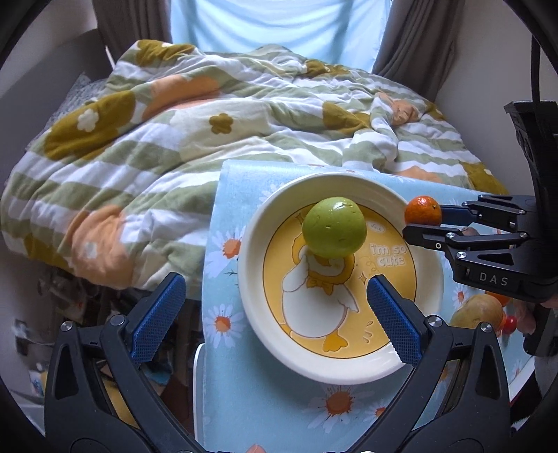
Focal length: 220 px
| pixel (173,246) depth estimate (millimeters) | 368 |
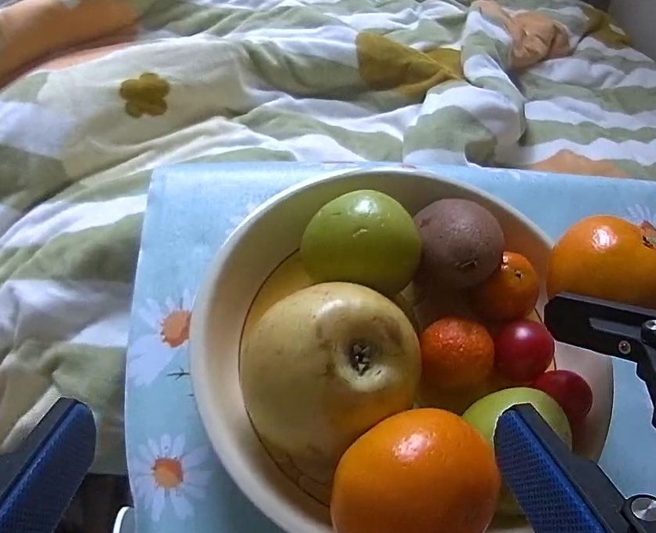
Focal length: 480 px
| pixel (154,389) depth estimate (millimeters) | 210 |
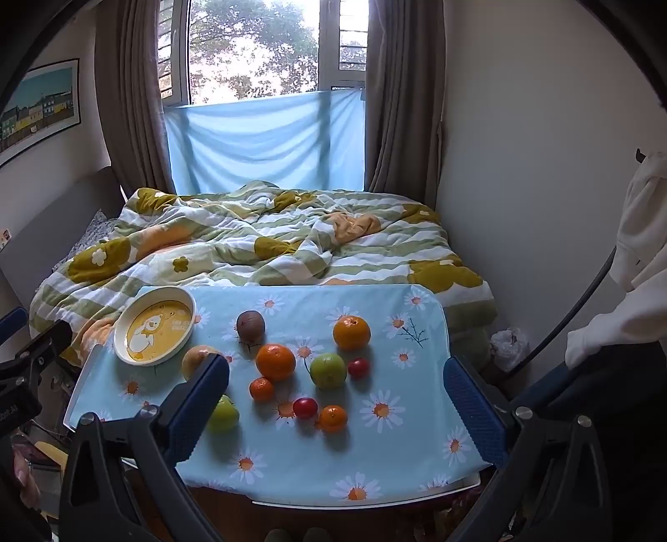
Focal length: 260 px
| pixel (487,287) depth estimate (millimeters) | 632 |
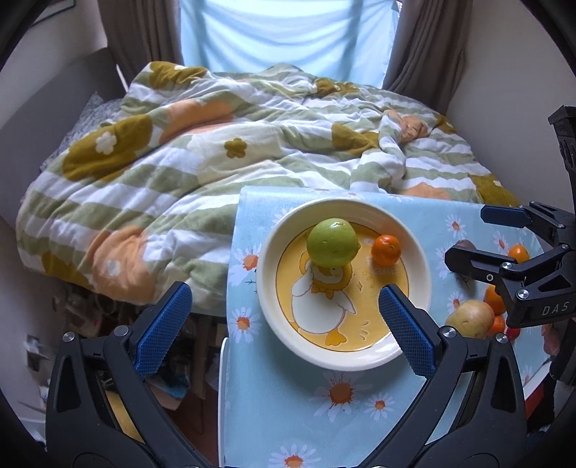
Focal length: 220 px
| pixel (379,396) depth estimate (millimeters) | 169 |
